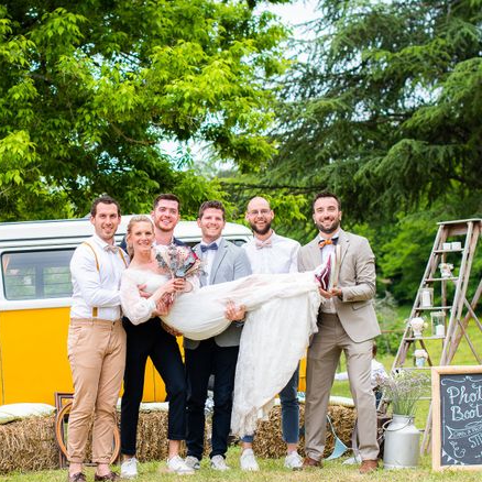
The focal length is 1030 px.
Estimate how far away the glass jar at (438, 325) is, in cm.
991.4
